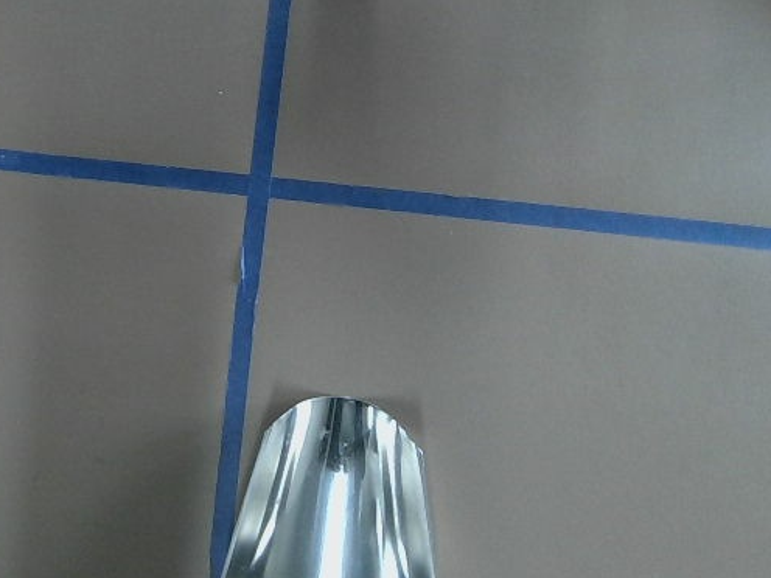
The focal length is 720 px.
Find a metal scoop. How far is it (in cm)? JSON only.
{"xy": [331, 547], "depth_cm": 32.0}
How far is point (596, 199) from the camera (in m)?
0.327
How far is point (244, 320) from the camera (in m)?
0.340
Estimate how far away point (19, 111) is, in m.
0.341
